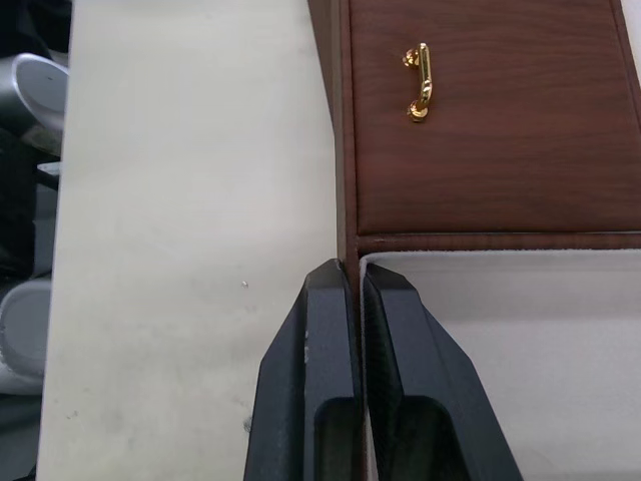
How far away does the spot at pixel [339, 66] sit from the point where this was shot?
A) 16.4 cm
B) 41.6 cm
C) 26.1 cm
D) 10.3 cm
D
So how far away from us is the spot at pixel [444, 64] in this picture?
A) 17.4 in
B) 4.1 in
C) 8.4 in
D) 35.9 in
B
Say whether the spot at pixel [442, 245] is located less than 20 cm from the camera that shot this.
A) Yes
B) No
A
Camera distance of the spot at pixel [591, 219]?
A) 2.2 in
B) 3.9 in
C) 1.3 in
B
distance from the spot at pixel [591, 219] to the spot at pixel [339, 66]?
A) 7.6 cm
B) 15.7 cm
A
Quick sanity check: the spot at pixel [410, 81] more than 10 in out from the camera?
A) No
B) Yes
A
